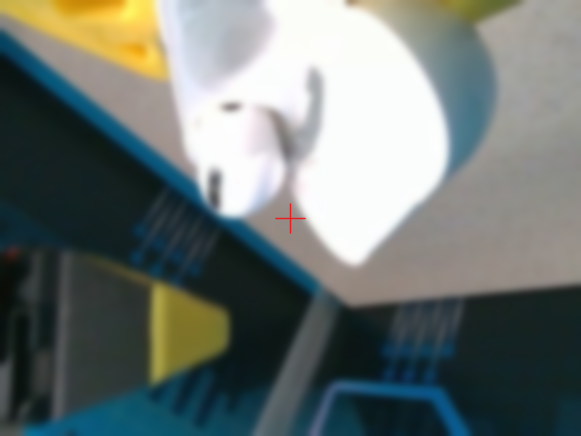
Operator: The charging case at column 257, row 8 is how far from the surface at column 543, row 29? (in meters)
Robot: 0.415 meters
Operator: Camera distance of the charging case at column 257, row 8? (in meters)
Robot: 0.063 meters
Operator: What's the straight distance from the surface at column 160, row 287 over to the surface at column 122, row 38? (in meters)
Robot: 0.130 meters
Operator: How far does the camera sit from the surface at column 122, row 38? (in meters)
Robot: 0.074 meters
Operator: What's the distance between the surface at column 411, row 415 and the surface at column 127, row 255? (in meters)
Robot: 0.468 meters
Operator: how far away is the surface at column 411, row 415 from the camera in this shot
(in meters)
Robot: 0.707 meters
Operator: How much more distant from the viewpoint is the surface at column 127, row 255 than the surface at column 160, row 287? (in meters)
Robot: 0.601 meters
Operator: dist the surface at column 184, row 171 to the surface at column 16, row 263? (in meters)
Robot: 0.599 meters
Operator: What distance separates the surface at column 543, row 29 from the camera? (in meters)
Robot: 0.411 meters
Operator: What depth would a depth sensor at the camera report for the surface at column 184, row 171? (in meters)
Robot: 0.790 meters
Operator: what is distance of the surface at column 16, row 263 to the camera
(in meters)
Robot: 0.200 meters
